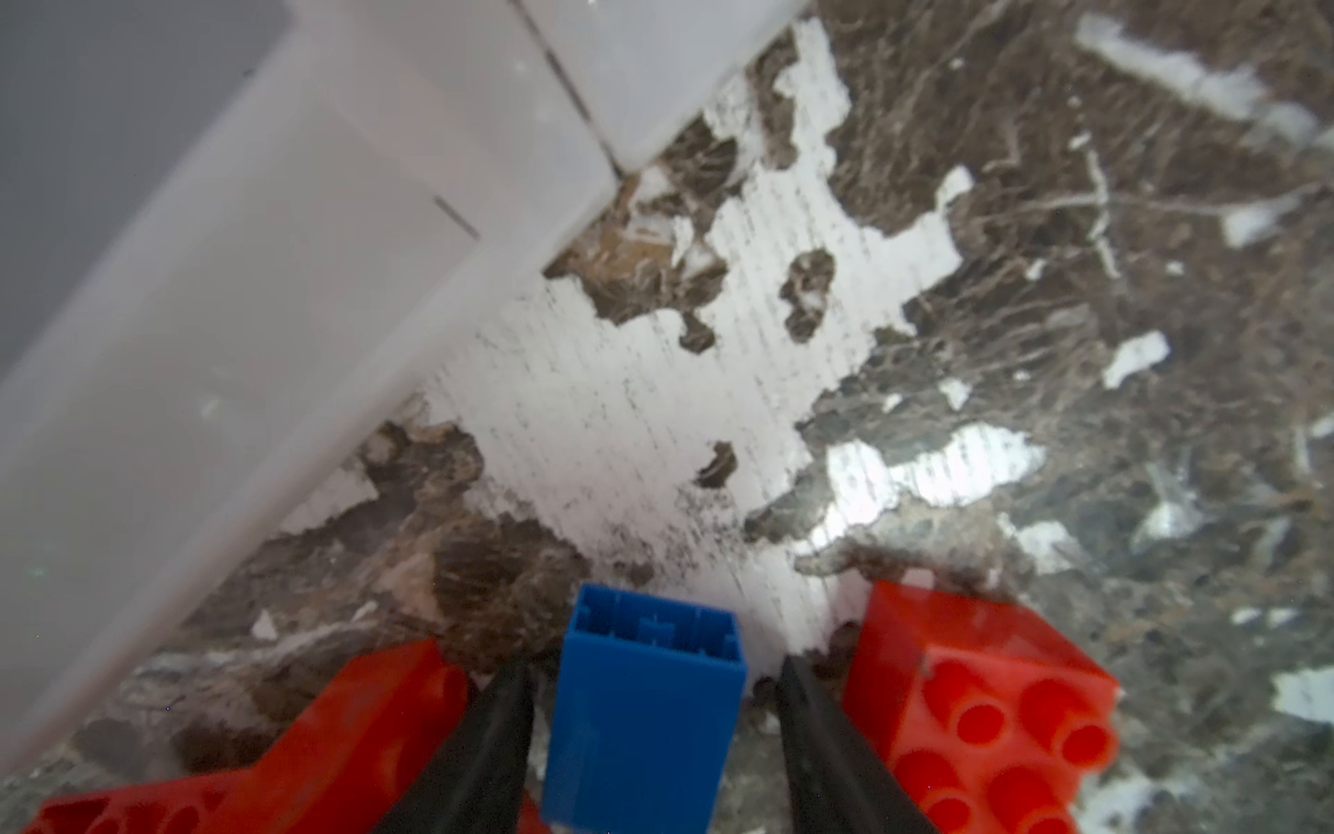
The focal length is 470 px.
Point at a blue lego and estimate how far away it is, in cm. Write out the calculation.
Pixel: (650, 687)
Edge pixels: (556, 702), (732, 734)
Span in the image = sqrt((732 - 556)^2 + (734 - 702)^2) = 179 px
Physical span ≈ 3.1 cm
Distance from the camera = focal length * physical span / span in the image = 470 * 3.1 / 179 = 8.1 cm
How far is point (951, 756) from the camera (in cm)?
7.5
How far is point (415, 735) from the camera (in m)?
0.083
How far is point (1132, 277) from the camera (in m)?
0.079
